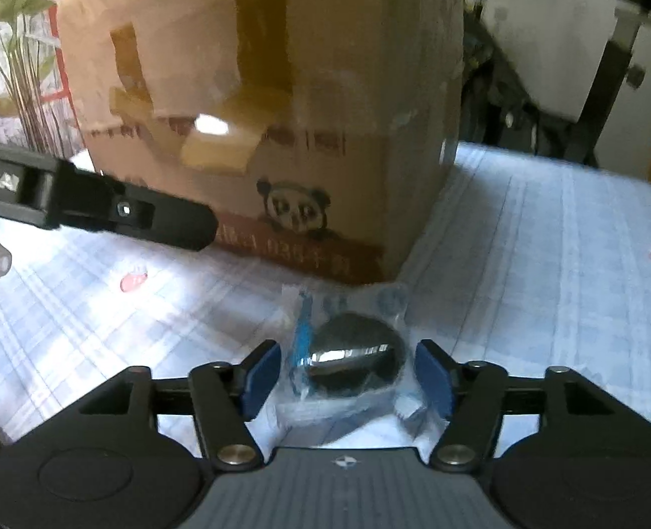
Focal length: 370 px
### Need depth of the worktop at pixel (574,245) from the camera. Use cm. Digits only.
22.4

### The wrapped dark snack at pixel (353,365): more than 6 cm from the lens or not? Yes or no?
yes

### i need the depth for point (259,311)
Use cm. Digits only.
21.1

### In this picture, how far from the camera is the box at pixel (268,76) (cm)? Digits only.
15.4

### What's the distance from my viewpoint to point (105,220) (cm)? Digits only.
10.8

### camera to point (435,31) longer than camera to point (627,251)? Yes or no?
no

